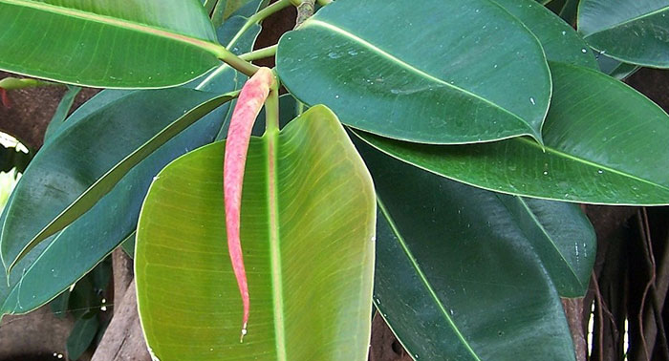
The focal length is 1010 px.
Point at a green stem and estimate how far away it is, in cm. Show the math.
Position in the image: (272, 109)
Edges: (269, 133), (275, 77)
Apparent span = sqrt((275 - 269)^2 + (133 - 77)^2) = 56 px
Physical span: about 3.3 cm
Depth = focal length * physical span / apparent span = 1010 * 3.3 / 56 = 59.5 cm
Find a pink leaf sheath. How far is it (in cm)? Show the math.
Position in the image: (236, 171)
Edges: (240, 341), (261, 68)
Apparent span = sqrt((261 - 240)^2 + (341 - 68)^2) = 274 px
Physical span: about 13.9 cm
Depth = focal length * physical span / apparent span = 1010 * 13.9 / 274 = 51.2 cm
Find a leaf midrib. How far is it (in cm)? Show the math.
Position in the image: (411, 66)
Edges: (308, 20), (533, 127)
Apparent span = sqrt((533 - 308)^2 + (127 - 20)^2) = 249 px
Physical span: about 15.7 cm
Depth = focal length * physical span / apparent span = 1010 * 15.7 / 249 = 63.7 cm
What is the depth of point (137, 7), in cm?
61.5
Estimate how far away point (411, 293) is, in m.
0.67
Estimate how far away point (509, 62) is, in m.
0.56
